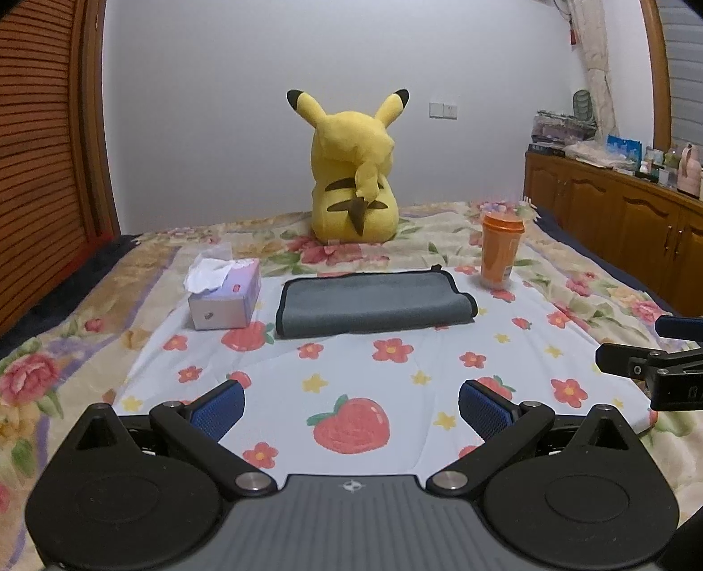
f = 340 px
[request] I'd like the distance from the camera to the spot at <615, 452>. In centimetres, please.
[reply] 5.3 centimetres or so.
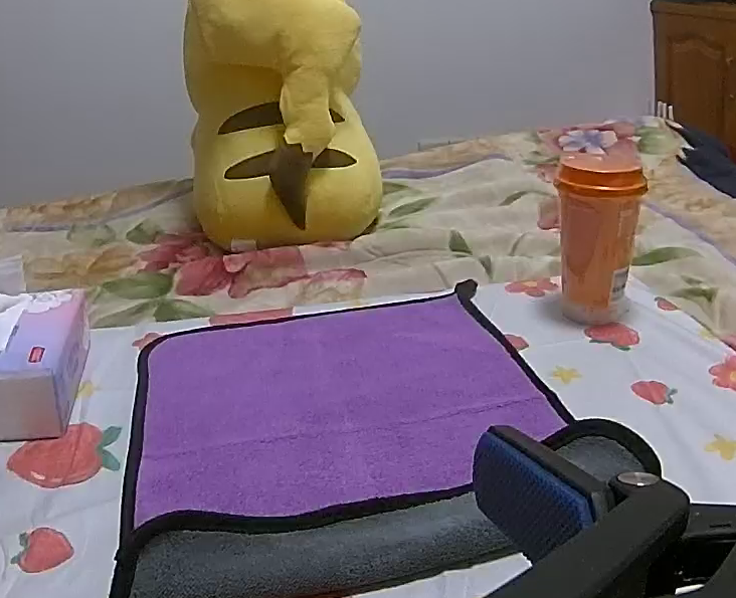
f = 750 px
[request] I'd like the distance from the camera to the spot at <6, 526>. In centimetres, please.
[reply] 39.8 centimetres or so.
